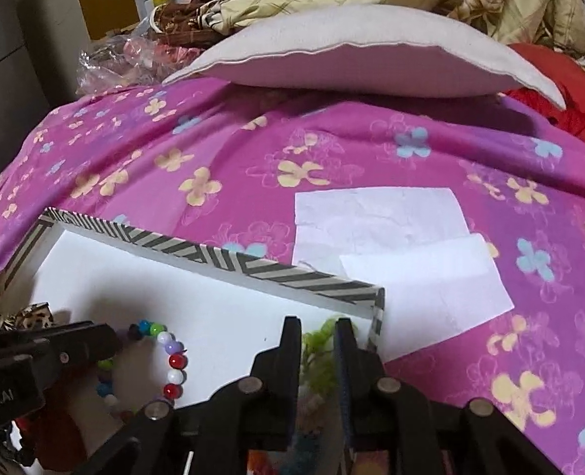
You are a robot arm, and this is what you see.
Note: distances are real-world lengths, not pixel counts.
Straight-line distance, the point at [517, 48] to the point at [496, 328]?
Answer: Roughly 57.9 cm.
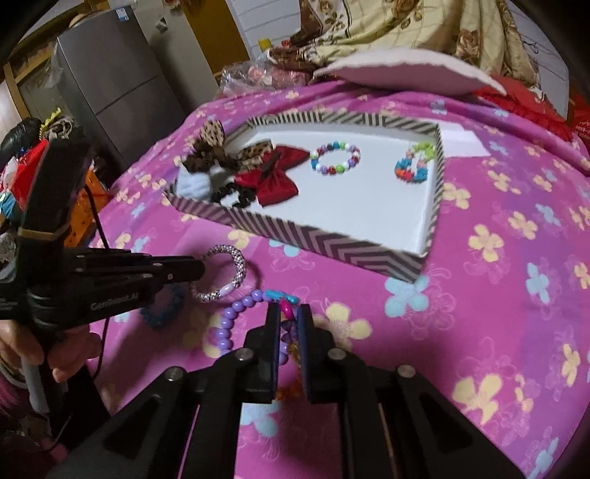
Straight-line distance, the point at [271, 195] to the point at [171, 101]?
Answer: Roughly 150.1 cm.
